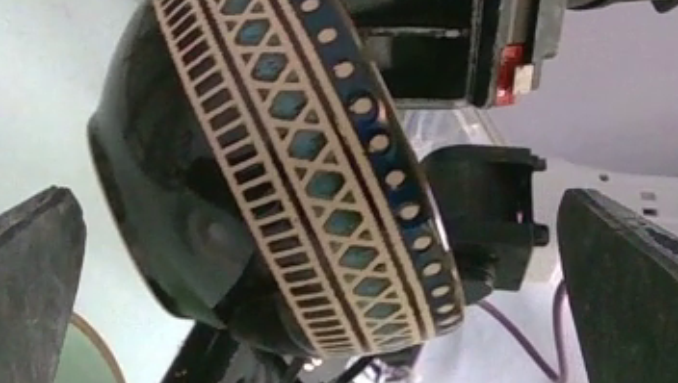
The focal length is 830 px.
Query: I'd like the distance from the camera to the point at (378, 305). In cm, please. Use a full sentence.
Result: Relative to the camera, the point at (378, 305) sits at a depth of 17.0 centimetres.
Query: The point at (45, 141) vs the point at (407, 314): how much deeper into the scene is the first (cm)? Use a full sentence.
Result: Along the optical axis, the point at (45, 141) is offset behind the point at (407, 314) by 23.9 centimetres.
Query: Measure how far the point at (393, 18) and the point at (536, 253) are from each other. In cm, please. Use a full sentence.
Result: The real-world distance between the point at (393, 18) and the point at (536, 253) is approximately 26.6 centimetres.
Query: What's the distance from my viewpoint to the point at (393, 18) (cm)? Use a full sentence.
Result: The estimated depth of the point at (393, 18) from the camera is 24.3 centimetres.
